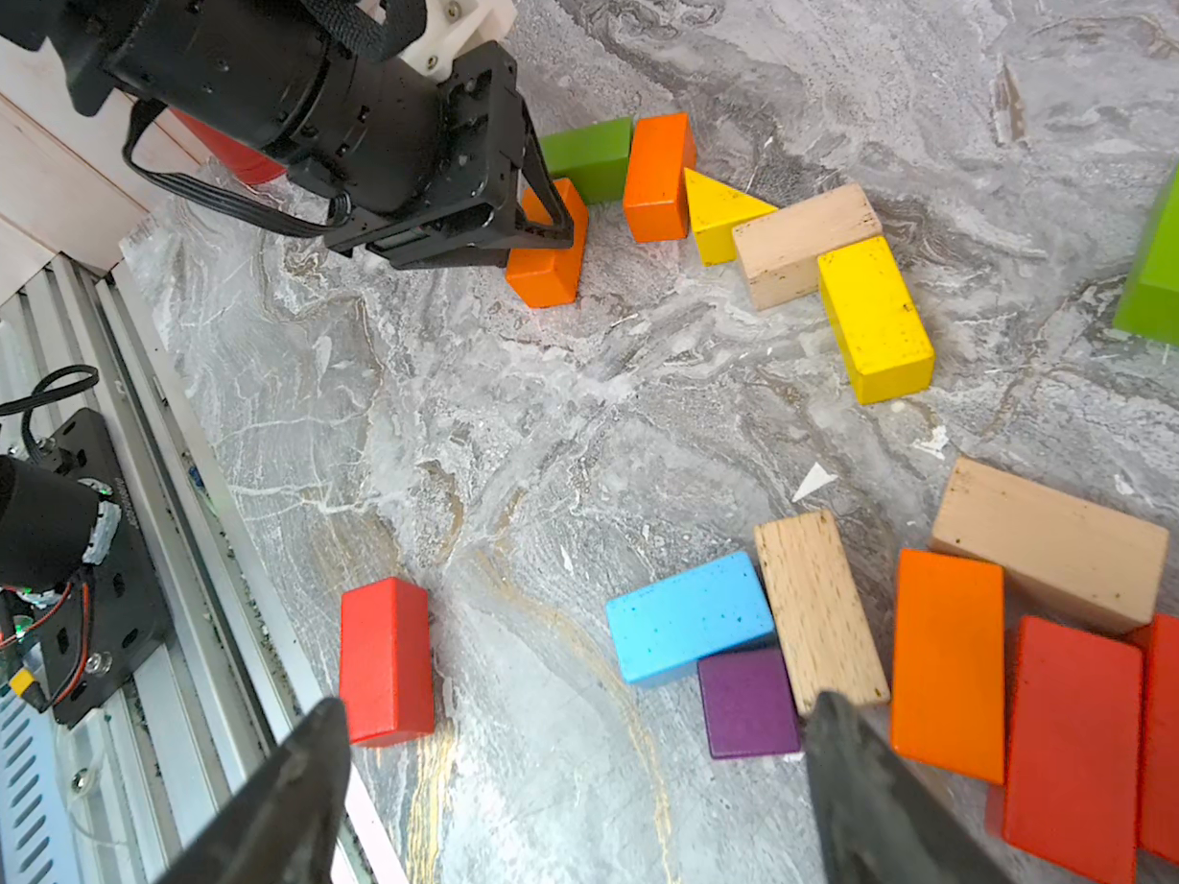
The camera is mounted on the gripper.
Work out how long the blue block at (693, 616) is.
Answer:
Roughly 0.057 metres
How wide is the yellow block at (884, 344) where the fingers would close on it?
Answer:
Roughly 0.032 metres
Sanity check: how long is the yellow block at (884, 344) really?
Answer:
Roughly 0.063 metres
